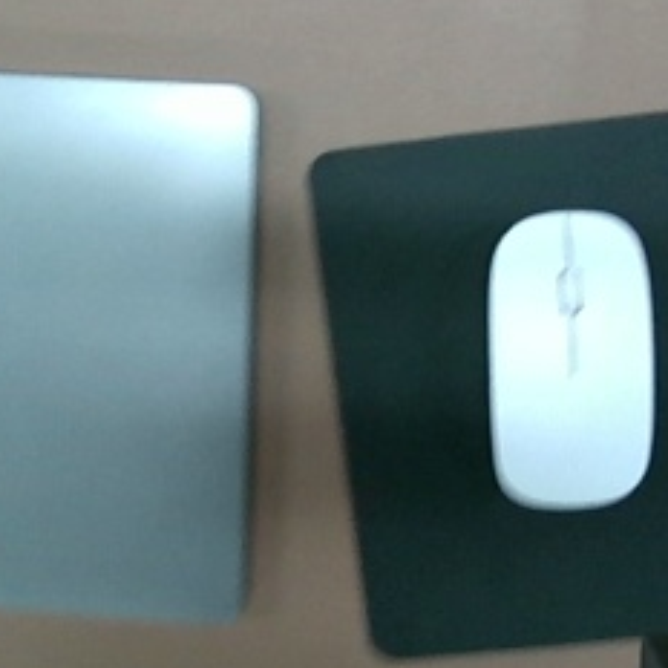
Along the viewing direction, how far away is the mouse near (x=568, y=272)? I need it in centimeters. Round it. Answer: It's roughly 41 centimeters from the lens.
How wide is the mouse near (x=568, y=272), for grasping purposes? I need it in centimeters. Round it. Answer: Around 6 centimeters across.
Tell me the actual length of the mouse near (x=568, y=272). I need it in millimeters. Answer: It comes to about 113 millimeters.
